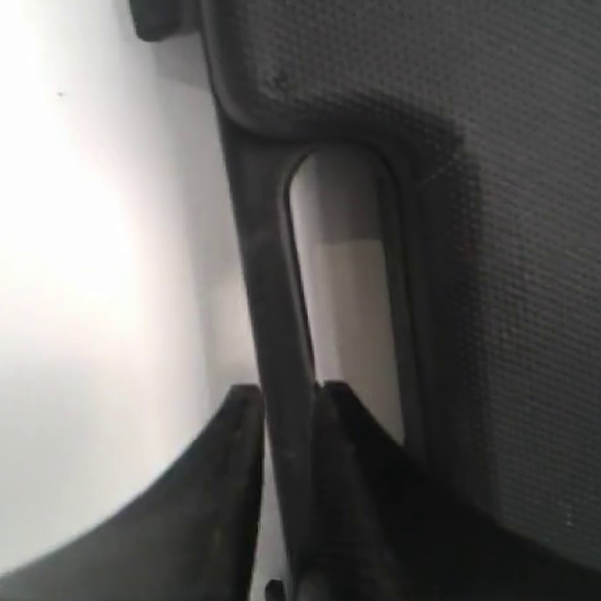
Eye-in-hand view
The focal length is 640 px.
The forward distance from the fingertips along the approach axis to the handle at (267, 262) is 3 centimeters.
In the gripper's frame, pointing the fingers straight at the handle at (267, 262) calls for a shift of 1 centimeter to the left and 3 centimeters up.
